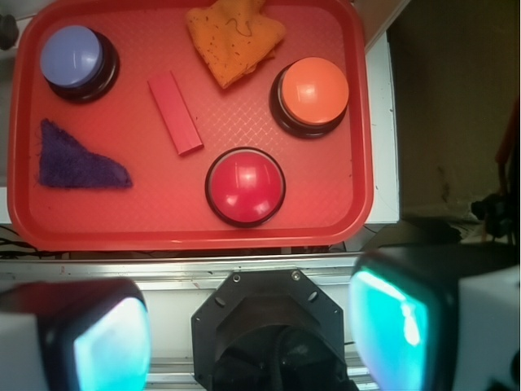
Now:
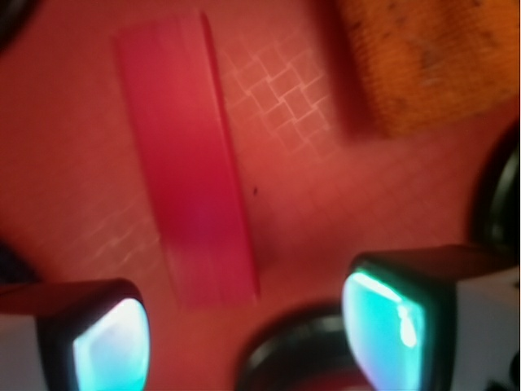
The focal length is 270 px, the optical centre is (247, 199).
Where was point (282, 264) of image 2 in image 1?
[210, 137]
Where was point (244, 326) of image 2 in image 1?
[203, 163]
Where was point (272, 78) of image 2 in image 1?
[194, 84]
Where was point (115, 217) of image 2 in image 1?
[152, 135]
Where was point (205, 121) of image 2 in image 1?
[176, 96]
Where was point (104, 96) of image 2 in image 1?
[145, 99]
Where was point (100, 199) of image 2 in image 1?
[147, 130]
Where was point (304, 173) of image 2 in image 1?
[209, 107]
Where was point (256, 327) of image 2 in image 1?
[207, 162]
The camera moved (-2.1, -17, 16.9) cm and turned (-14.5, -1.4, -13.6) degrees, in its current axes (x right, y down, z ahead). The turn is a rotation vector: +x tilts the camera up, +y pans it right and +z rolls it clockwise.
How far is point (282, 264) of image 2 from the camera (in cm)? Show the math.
Same point in image 1: (210, 137)
Lens distortion: small
With the camera's turn undone = (210, 137) rotated by (14.5, 1.4, 13.6) degrees = (239, 53)
Shift in y = 53 − 264 = -211 px
Pixels from centre = 53 − 199 = -146 px
Depth = (focal length × move down − pixels from centre × move ahead) ÷ shift = (270 × (-17) − (-146) × 16.9) ÷ (-211) = (-4590 − (-2467.4)) ÷ (-211) = -2122.6 ÷ (-211) = 10.1 cm
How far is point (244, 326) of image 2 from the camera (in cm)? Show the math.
Same point in image 1: (203, 163)
Lens distortion: small
With the camera's turn undone = (203, 163) rotated by (14.5, 1.4, 13.6) degrees = (226, 81)
Shift in y = 81 − 326 = -245 px
Pixels from centre = 81 − 199 = -118 px
Depth = (focal length × move down − pixels from centre × move ahead) ÷ shift = (270 × (-17) − (-118) × 16.9) ÷ (-245) = (-4590 − (-1994.2)) ÷ (-245) = -2595.8 ÷ (-245) = 10.6 cm
